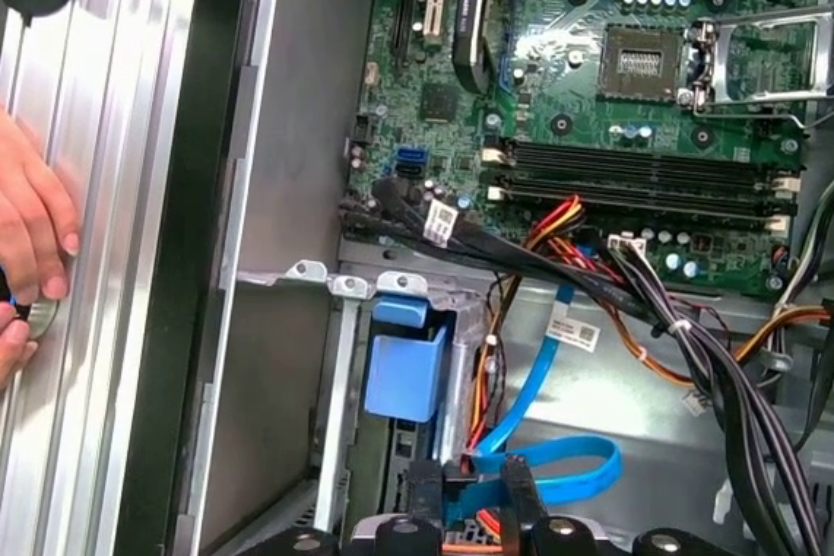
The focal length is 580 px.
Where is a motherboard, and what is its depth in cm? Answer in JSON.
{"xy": [546, 67], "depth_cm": 32.7}
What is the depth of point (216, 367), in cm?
19.3
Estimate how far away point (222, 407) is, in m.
0.24
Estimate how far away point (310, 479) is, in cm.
34.4
